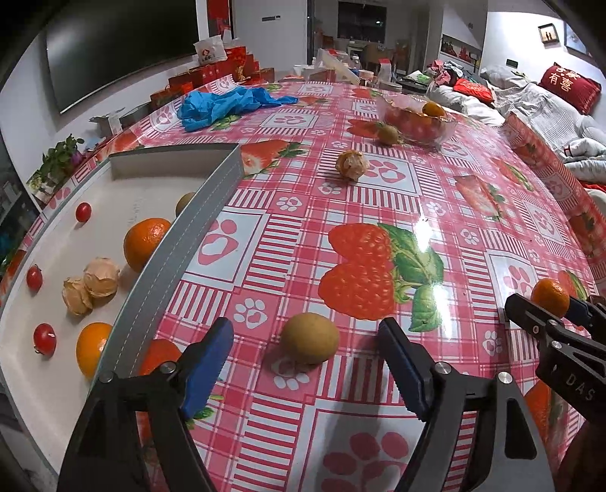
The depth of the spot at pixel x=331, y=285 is 13.8 cm.
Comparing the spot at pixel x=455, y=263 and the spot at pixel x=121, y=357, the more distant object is the spot at pixel x=455, y=263.
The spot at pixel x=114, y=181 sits 21.9 cm from the camera.
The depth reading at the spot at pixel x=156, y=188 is 19.8 cm.
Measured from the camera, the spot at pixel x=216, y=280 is 14.0 cm away.
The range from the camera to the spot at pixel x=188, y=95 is 34.6 cm.
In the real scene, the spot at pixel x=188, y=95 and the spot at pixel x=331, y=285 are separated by 48.2 cm, point to point.
